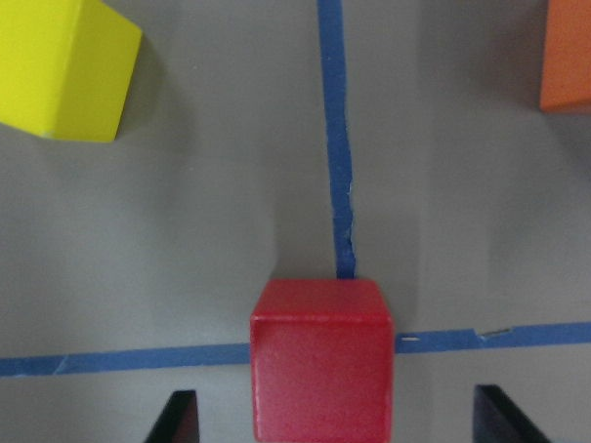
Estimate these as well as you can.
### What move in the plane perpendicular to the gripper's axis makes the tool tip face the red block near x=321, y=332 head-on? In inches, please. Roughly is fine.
0 to the left, then 1 up

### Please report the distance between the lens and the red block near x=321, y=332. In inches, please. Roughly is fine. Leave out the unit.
6

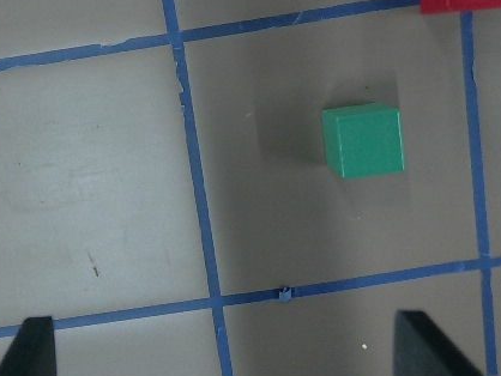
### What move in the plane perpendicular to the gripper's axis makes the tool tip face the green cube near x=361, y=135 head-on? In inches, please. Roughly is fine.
5 to the right, then 1 up

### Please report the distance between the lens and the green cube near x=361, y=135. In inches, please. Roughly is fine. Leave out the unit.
17

